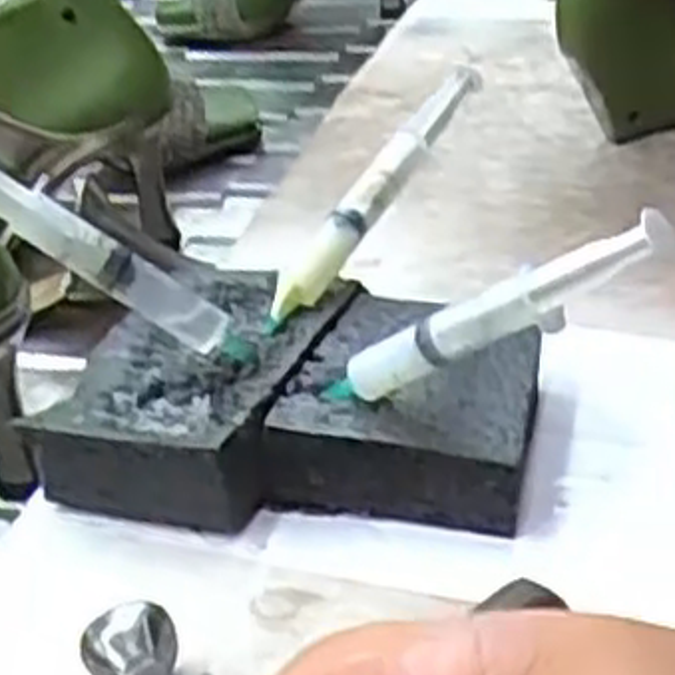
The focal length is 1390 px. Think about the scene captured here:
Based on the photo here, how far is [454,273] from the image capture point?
2.032 ft

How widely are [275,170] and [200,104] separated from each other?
0.203ft

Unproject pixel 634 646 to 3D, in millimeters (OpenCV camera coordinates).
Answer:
(38, 40, 175)

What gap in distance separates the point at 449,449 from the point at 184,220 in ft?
1.347

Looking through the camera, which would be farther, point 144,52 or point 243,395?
point 144,52

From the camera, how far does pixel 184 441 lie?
1.536 ft

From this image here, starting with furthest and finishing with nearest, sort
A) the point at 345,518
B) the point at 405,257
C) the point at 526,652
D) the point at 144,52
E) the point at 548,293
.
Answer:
1. the point at 144,52
2. the point at 405,257
3. the point at 345,518
4. the point at 548,293
5. the point at 526,652

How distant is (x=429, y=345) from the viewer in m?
0.452

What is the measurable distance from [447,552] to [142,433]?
4.33 inches

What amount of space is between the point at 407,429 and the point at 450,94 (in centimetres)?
17.4

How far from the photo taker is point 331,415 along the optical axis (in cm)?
46.9

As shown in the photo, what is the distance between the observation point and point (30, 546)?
48.6cm

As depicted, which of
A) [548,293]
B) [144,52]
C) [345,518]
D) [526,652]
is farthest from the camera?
[144,52]

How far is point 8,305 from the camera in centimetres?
56.2

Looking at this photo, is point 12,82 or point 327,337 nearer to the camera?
point 327,337

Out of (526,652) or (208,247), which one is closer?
(526,652)

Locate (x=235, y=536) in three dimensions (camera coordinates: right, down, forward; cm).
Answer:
(-3.4, 6.7, 46.7)

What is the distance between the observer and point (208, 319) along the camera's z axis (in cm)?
50.0

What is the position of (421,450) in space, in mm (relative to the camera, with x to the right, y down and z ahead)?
(27, 37, 450)

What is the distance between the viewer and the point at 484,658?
174 millimetres

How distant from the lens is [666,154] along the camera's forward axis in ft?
2.334

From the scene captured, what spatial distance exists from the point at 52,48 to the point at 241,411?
0.339 metres

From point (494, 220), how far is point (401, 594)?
0.265 meters
